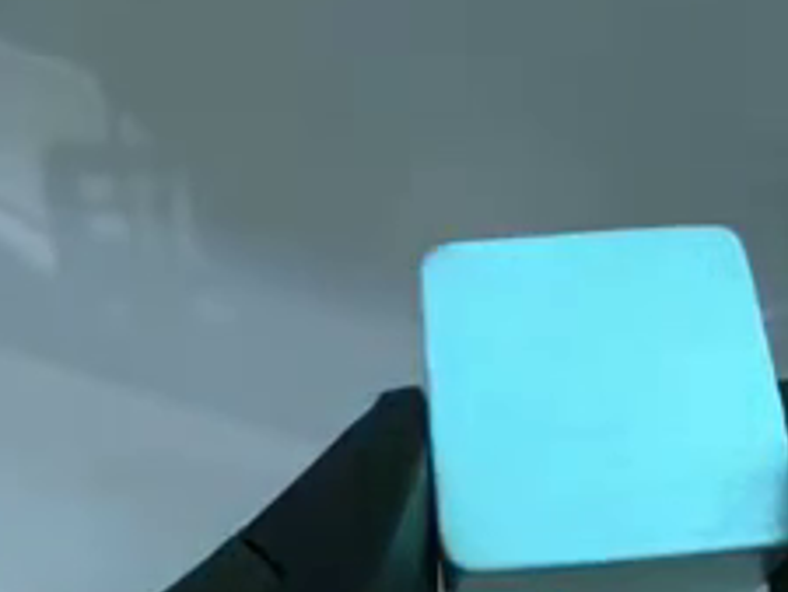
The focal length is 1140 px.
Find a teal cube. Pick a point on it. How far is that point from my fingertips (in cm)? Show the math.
Where the fingertips would meet: at (599, 436), depth: about 10.9 cm
Teal cube: at (611, 397), depth: about 9.0 cm
Forward = object depth - fingertip depth = 9.0 - 10.9 = -1.9 cm
Right of the fingertips: about -0.1 cm
Down from the fingertips: about -0.6 cm
Straight-line distance = sqrt(forward^2 + right^2 + down^2) = sqrt((-1.9)^2 + (-0.1)^2 + (-0.6)^2) = 2.0 cm
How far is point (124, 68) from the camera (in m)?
0.158
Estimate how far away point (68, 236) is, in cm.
16.1
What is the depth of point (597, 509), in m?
0.086
